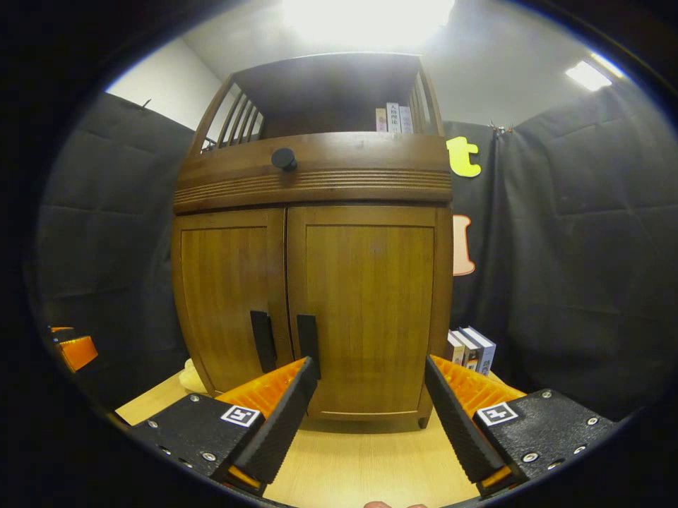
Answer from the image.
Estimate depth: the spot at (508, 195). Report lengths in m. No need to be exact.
0.75

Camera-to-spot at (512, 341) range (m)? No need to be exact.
0.62

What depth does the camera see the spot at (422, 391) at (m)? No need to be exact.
0.35

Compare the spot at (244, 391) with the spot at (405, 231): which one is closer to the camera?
spot at (244, 391)

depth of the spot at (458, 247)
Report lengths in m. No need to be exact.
1.00

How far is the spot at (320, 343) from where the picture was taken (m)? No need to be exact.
0.37

